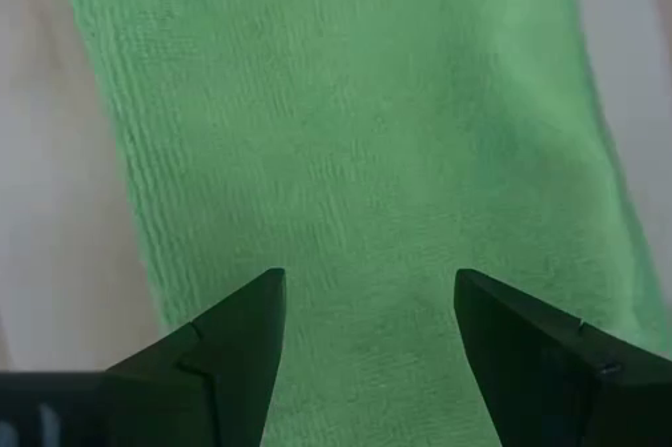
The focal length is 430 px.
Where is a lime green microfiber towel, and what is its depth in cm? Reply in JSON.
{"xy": [350, 105], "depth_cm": 12.8}
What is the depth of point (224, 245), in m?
0.120
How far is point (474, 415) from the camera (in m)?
0.131
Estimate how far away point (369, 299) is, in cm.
12.6
